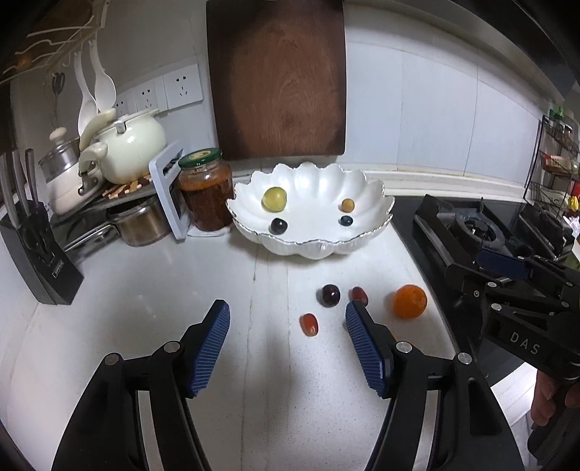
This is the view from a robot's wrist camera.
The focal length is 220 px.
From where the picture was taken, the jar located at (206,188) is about 349 millimeters away.
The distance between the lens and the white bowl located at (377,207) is 377 millimeters.
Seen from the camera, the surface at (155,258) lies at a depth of 371 millimeters.
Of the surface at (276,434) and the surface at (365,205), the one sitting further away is the surface at (365,205).
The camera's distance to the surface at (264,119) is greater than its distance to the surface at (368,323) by 301 millimeters.
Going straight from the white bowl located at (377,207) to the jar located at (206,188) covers 302 millimeters.
